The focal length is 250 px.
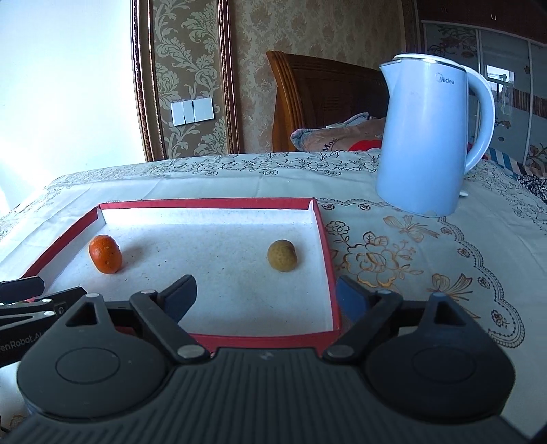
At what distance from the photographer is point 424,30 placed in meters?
2.199

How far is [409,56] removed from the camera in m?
0.255

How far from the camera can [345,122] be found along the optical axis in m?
1.351

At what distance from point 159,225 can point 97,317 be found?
27.8 centimetres

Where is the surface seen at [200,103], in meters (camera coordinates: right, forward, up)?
(-0.250, 0.908, 0.438)

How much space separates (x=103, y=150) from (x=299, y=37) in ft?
3.721

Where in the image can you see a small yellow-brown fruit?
(282,255)

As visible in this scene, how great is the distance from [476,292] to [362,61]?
75.19 inches

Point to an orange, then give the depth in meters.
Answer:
(105, 254), 0.224 meters

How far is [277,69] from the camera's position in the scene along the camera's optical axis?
3.440 feet

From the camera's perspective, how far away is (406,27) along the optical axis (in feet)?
5.879

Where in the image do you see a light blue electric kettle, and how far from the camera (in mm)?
(428, 136), 284 mm

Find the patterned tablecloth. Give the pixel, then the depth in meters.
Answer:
(409, 246), 0.257 meters

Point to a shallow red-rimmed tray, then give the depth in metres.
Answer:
(228, 262), 0.256 metres

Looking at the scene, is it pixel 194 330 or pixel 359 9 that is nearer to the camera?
pixel 194 330

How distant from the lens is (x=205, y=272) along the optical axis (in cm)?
24.4

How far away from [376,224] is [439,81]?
8.50 inches

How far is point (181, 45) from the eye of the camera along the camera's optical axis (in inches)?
30.03

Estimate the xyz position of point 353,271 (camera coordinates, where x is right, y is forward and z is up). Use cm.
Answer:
(8.7, 23.6, -5.4)

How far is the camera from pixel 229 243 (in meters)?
0.284

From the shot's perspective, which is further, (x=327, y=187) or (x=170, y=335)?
(x=327, y=187)

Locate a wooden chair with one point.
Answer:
[314, 102]

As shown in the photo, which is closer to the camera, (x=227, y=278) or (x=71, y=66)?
(x=227, y=278)
